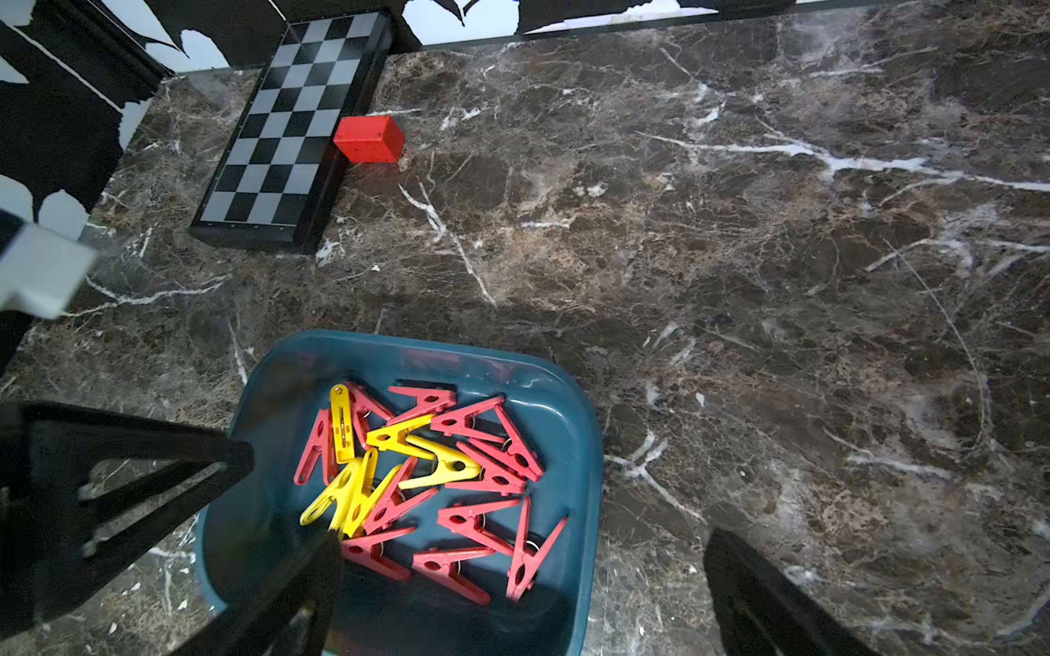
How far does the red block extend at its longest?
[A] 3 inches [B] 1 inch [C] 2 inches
A
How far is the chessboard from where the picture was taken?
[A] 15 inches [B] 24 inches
A
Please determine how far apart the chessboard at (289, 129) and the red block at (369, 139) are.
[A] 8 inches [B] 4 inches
B
